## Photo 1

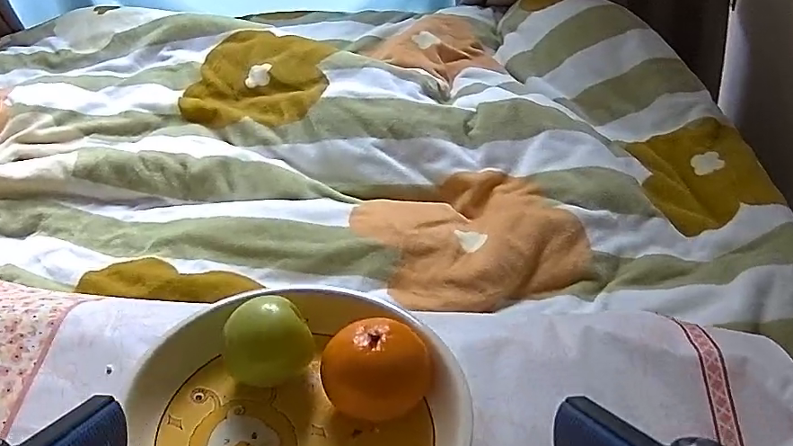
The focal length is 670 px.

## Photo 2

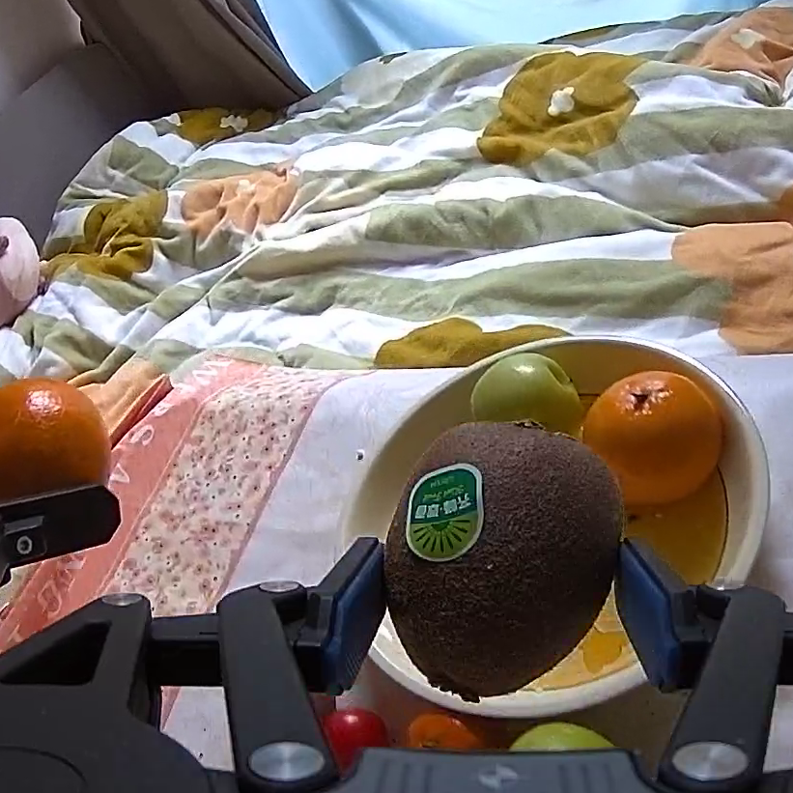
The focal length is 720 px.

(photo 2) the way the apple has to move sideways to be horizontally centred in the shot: left.
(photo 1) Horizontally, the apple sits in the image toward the left.
